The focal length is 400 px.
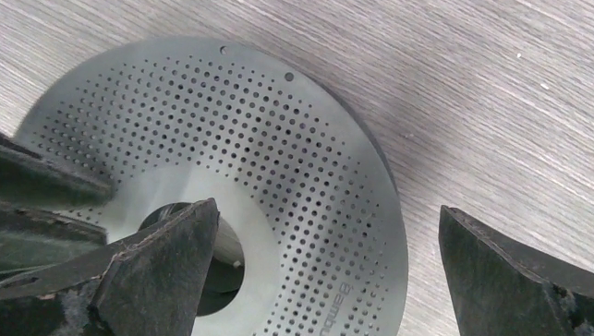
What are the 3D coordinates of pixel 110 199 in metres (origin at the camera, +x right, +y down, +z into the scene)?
(-0.084, 0.014, 0.189)

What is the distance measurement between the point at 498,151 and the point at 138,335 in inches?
7.65

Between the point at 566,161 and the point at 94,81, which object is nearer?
the point at 94,81

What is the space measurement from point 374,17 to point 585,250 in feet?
0.577

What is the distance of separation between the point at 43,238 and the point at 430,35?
7.89 inches

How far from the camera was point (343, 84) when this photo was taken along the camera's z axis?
225 mm

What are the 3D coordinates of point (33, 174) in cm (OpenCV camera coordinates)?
(-9.9, 0.2, 16.0)

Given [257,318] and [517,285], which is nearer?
[517,285]

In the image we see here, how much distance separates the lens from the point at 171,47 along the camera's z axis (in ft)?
0.571

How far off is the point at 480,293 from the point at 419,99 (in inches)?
5.35

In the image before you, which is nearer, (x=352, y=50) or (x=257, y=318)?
(x=257, y=318)

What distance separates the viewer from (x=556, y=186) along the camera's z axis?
207 millimetres

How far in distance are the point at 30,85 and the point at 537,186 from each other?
12.33 inches

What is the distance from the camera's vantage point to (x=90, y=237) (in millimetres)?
166

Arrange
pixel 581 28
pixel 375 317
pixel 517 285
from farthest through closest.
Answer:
pixel 581 28 > pixel 375 317 > pixel 517 285

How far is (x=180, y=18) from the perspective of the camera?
9.48 inches

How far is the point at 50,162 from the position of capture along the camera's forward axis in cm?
16.7

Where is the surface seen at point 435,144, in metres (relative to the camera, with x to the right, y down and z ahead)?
(0.078, -0.013, 0.219)

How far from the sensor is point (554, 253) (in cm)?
21.2

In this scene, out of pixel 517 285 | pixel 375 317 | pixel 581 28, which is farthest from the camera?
pixel 581 28

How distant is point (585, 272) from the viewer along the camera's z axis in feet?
0.264

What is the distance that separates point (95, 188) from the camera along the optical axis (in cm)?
18.1
